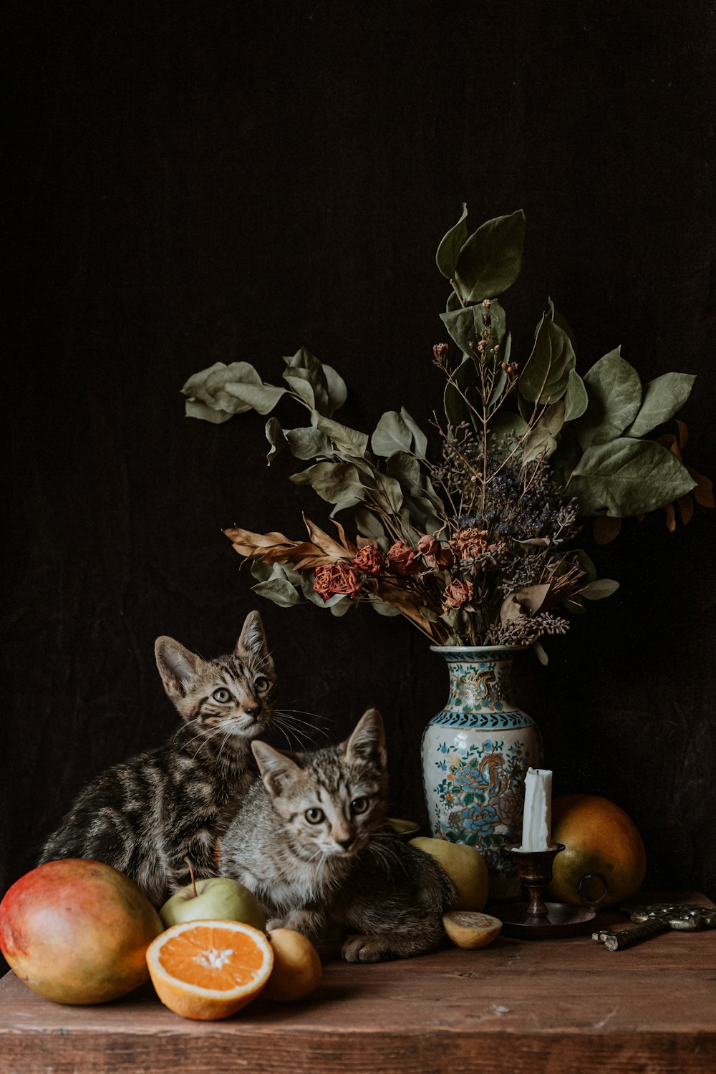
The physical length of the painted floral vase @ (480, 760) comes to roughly 18 cm.
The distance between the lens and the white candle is 91 cm.
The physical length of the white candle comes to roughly 6 cm.
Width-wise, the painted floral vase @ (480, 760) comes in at 9 cm.
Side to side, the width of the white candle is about 2 cm.
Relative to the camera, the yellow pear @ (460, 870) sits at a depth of 92 cm.
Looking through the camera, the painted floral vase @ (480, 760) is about 95 cm away.
